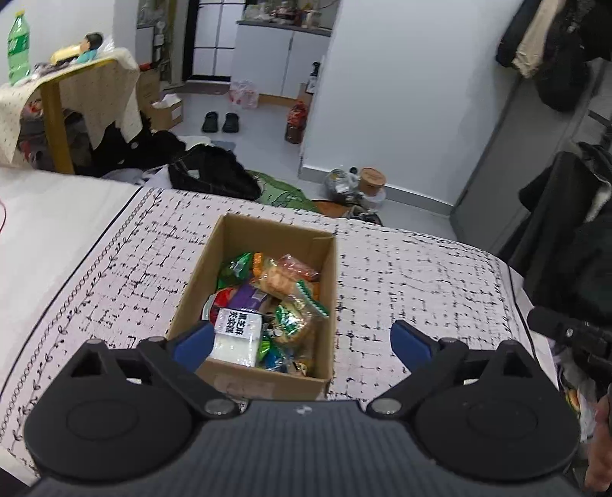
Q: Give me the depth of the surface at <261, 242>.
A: That's 39 cm.
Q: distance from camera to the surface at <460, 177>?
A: 139 cm.
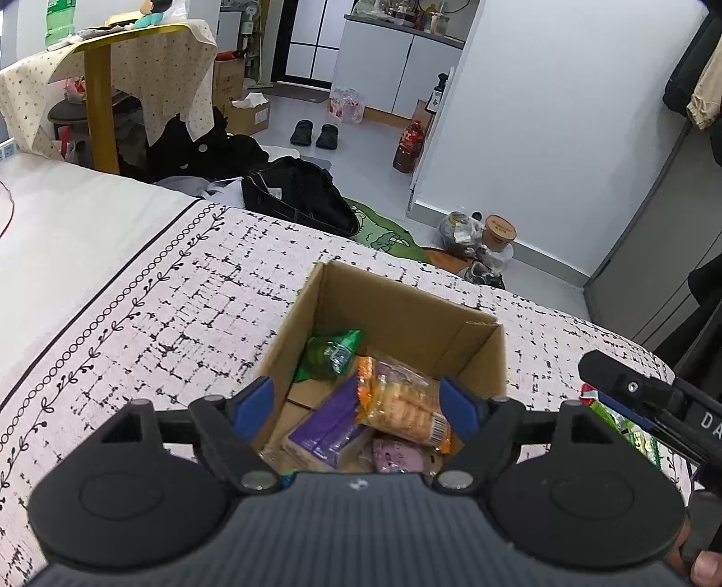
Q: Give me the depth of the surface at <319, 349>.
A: That's 28 cm.
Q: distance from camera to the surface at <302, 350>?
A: 28 cm.
